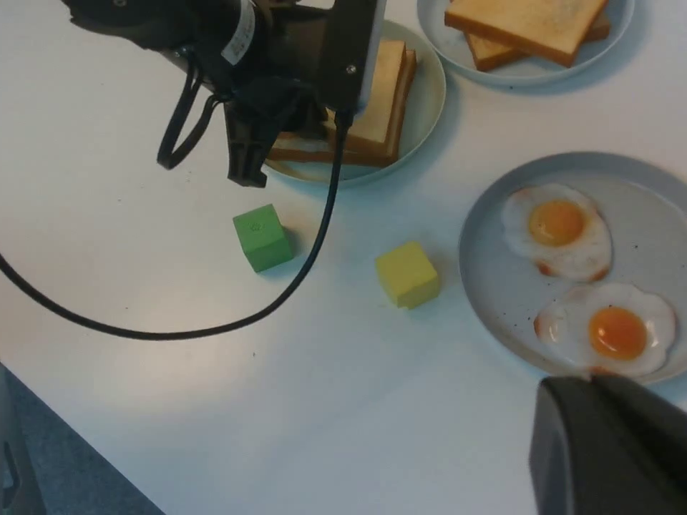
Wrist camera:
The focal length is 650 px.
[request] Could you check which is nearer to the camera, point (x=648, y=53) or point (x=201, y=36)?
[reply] Point (x=201, y=36), I think.
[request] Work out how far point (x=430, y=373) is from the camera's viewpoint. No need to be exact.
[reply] 18 inches, roughly.
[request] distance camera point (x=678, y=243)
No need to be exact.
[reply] The depth is 19 inches.
